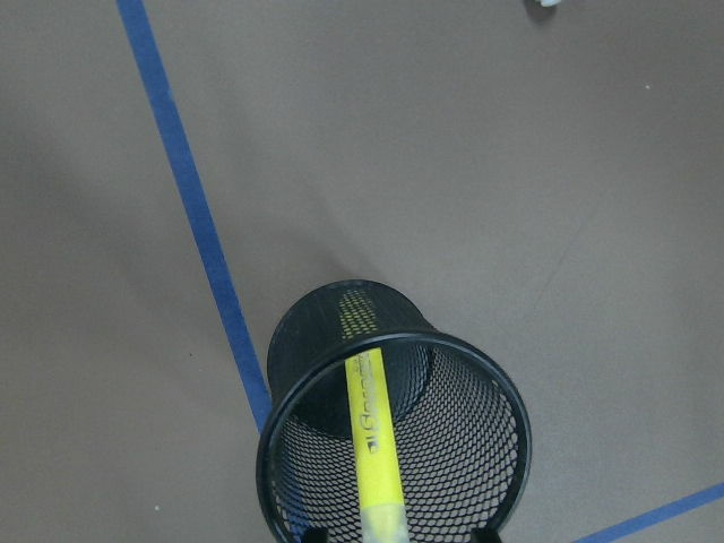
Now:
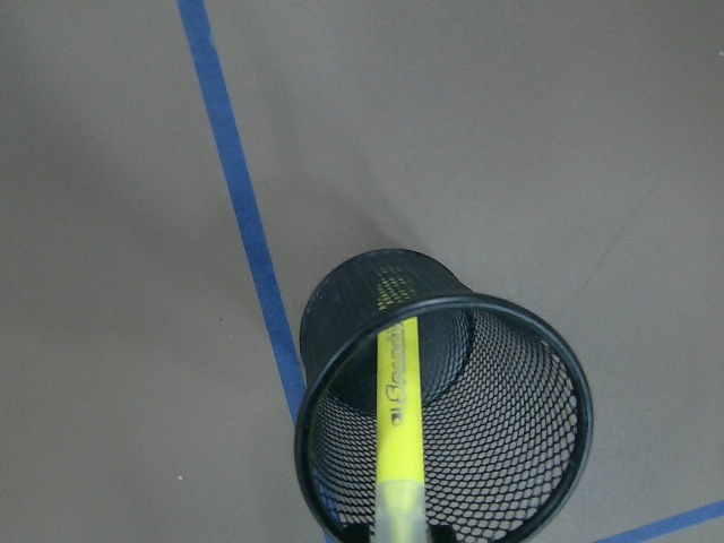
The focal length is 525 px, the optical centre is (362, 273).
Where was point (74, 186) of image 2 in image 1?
[43, 235]
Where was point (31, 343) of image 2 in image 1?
[7, 386]
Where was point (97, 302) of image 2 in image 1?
[70, 344]
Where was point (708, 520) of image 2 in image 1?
[667, 520]
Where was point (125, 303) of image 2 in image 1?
[97, 344]
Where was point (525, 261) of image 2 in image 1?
[477, 285]
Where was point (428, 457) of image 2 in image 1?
hidden
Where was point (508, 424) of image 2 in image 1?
[464, 441]
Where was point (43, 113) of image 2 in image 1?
[11, 168]
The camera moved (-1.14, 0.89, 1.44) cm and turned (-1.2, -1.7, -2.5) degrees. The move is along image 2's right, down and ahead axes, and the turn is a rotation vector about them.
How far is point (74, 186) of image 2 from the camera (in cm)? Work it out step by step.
Same point in image 1: (43, 235)
Lens distortion: small
With the camera's turn undone = (43, 235) rotated by (1.2, 1.7, 2.5) degrees = (65, 211)
Shift in y = 211 - 186 = 25 px
Pixels from centre = 211 - 273 = -62 px
Depth = (focal length * move down - pixels from centre * move ahead) / shift = (525 * 0.89 - (-62) * 1.44) / 25 = (467.25 - (-89.28)) / 25 = 556.53 / 25 = 22.3 cm
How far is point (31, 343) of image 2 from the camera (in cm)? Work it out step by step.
Same point in image 1: (7, 386)
Lens distortion: small
With the camera's turn undone = (7, 386) rotated by (1.2, 1.7, 2.5) degrees = (26, 358)
Shift in y = 358 - 343 = 15 px
Pixels from centre = 358 - 273 = 85 px
Depth = (focal length * move down - pixels from centre * move ahead) / shift = (525 * 0.89 - 85 * 1.44) / 15 = (467.25 - 122.4) / 15 = 344.85 / 15 = 23.0 cm
